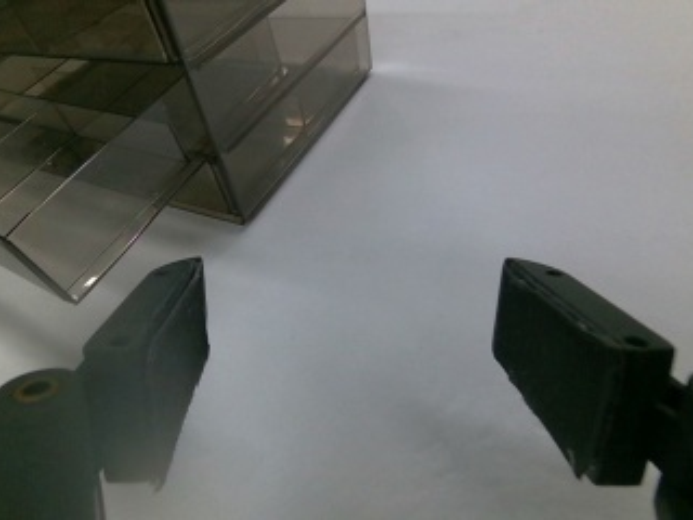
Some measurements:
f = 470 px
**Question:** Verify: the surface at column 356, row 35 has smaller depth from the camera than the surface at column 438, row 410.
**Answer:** no

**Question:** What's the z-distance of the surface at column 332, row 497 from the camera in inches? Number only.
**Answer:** 4.9

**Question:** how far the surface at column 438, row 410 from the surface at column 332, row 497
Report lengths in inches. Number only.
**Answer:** 1.5

